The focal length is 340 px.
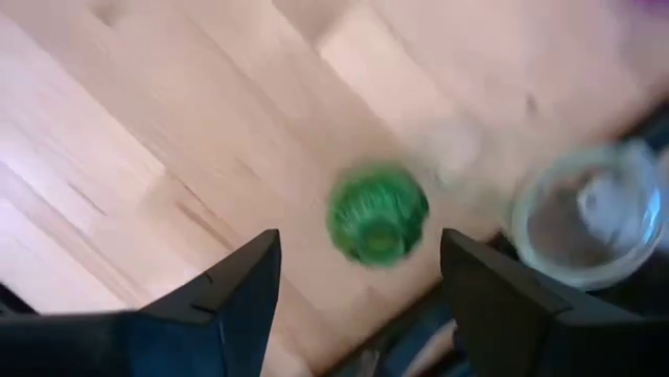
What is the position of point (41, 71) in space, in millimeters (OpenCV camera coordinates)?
(-221, -88, 254)

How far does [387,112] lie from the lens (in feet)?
0.78

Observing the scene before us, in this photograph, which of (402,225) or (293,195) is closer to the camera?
(402,225)

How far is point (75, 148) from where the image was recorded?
10.43 inches

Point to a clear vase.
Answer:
(585, 214)

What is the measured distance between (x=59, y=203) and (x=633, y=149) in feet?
1.40

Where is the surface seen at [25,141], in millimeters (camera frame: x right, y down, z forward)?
(-245, -37, 268)

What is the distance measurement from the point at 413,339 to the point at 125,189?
24.9 cm

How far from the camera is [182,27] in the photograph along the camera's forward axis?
23.8cm

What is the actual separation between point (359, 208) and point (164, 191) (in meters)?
0.16

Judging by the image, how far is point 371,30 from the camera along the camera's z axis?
0.747 feet

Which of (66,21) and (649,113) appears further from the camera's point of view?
(66,21)

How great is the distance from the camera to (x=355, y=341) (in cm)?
28.0

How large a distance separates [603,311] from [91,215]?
0.33 m

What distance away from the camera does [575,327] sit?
59mm

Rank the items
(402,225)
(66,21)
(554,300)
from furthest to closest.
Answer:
(66,21) → (402,225) → (554,300)

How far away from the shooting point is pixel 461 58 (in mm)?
226

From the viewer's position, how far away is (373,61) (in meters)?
0.23
